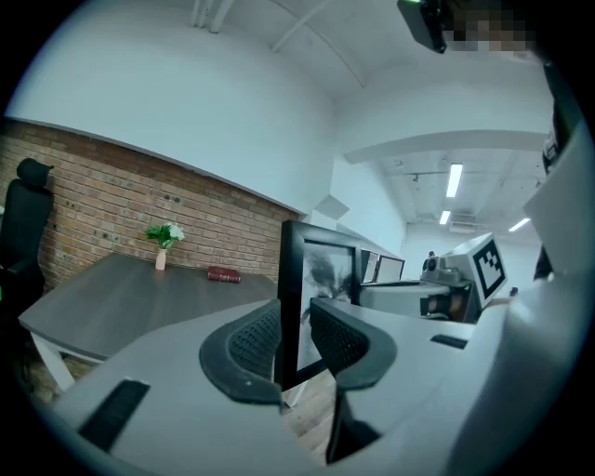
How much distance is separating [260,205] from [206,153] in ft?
1.97

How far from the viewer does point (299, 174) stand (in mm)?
1279

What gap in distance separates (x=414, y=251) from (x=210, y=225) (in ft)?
20.42

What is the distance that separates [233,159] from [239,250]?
72.1cm

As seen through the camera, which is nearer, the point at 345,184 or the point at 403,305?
the point at 403,305

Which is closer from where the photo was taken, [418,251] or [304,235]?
[304,235]

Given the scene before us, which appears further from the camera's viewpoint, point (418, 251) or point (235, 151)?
point (418, 251)

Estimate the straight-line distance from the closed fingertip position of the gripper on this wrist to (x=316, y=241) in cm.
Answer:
5.2

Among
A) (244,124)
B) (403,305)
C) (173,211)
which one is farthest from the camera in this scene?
(244,124)

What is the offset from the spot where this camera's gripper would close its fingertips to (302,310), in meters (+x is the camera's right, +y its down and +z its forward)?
(-0.002, 0.011, 0.001)

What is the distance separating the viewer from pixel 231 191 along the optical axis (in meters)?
1.04

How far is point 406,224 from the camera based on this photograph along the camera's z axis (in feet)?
15.26

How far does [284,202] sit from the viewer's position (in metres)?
1.20

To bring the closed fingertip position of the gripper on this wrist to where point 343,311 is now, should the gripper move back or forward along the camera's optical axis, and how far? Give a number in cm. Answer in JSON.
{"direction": "back", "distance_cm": 2.7}

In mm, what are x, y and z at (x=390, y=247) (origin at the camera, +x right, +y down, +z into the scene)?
(2488, 330, 3285)

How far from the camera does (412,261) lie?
4372 mm

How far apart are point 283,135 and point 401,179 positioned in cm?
301.5

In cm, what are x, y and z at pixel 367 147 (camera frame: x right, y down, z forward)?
(70.2, -86.0, 114.7)

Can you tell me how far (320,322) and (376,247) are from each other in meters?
3.27

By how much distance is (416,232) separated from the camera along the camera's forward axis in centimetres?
441.2

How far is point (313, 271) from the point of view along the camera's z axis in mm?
121

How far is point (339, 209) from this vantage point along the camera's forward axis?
1463mm

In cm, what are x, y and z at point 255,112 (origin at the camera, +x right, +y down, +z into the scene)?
(-33.5, -101.4, 91.5)

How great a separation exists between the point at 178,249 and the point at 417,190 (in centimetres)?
452.2

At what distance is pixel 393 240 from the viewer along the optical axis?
11.420 ft

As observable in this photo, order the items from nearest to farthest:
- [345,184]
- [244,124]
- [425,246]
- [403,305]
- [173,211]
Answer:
[403,305]
[173,211]
[244,124]
[345,184]
[425,246]

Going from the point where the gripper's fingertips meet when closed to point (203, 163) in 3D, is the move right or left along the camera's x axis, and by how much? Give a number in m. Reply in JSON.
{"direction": "left", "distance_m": 0.619}
